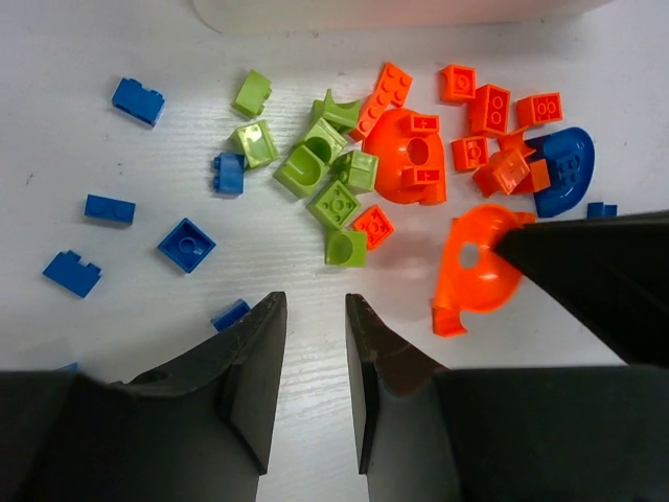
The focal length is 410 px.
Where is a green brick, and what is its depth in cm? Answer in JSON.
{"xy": [336, 204], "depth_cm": 18.0}
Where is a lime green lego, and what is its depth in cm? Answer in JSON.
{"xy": [256, 88], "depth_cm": 16.6}
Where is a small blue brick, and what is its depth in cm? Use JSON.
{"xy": [142, 104], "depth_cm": 15.0}
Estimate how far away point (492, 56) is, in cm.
22.6
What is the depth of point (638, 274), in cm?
15.5
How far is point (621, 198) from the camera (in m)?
0.279
